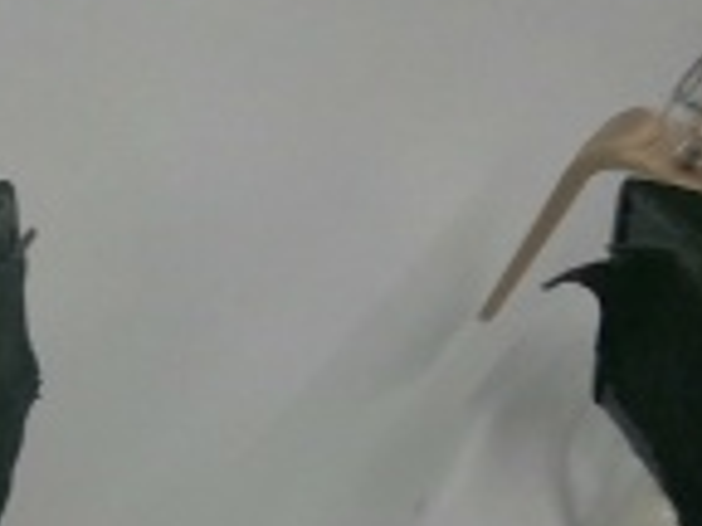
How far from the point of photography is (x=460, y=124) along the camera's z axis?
35.5 centimetres

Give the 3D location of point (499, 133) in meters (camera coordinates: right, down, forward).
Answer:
(0.048, -0.042, 0.355)

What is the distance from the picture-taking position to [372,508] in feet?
0.83

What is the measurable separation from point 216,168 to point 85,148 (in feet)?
0.13

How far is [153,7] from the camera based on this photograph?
36.1cm

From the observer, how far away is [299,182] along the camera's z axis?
319mm

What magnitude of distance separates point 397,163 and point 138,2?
110mm

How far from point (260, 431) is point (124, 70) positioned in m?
0.14

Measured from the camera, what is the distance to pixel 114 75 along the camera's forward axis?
1.095 feet

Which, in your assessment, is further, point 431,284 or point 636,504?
point 431,284

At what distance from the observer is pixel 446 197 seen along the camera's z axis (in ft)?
1.08

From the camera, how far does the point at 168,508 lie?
0.785 ft

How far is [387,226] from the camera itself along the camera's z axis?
0.32 metres

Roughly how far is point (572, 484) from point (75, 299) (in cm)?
13.4

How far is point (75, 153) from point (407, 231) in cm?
10.0

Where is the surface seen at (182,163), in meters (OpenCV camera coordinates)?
(-0.051, -0.030, 0.313)

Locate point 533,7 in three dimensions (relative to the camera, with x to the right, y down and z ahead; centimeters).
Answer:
(6.8, -9.7, 41.2)

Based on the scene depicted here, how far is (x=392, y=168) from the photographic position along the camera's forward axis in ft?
1.09

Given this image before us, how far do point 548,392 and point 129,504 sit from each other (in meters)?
0.12
